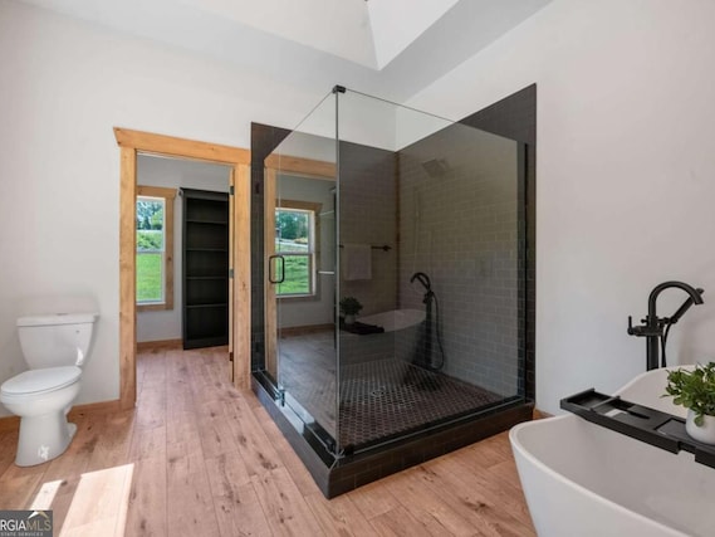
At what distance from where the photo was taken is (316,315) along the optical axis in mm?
2687

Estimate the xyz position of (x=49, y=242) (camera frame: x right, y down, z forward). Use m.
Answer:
(-2.08, -0.18, 2.49)

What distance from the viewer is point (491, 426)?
2.18 metres

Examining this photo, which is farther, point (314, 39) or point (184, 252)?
point (184, 252)

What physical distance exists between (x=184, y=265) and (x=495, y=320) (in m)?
3.74

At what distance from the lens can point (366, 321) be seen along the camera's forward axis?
2828 millimetres

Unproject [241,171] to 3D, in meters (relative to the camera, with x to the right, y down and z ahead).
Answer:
(-0.99, -0.84, 3.11)

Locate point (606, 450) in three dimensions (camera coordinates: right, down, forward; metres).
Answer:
(0.80, 0.58, 1.09)

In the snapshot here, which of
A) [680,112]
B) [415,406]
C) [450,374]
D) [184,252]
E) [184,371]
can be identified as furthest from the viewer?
[184,252]

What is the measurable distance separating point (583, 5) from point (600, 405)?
2.28 m

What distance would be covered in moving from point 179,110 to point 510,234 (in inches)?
107

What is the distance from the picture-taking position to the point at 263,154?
3134 mm

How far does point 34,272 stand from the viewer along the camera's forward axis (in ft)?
8.05

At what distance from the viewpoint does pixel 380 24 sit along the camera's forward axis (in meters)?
2.76

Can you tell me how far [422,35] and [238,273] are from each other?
2.37 m

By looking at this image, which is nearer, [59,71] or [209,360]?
[59,71]

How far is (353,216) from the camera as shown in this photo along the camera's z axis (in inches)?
110

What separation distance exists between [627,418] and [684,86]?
163cm

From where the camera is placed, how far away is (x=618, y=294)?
6.21 feet

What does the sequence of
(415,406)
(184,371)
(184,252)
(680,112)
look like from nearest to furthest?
(680,112), (415,406), (184,371), (184,252)

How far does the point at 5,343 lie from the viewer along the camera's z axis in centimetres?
239

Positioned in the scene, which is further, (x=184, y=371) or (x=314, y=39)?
(x=184, y=371)

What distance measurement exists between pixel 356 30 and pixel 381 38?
208 mm
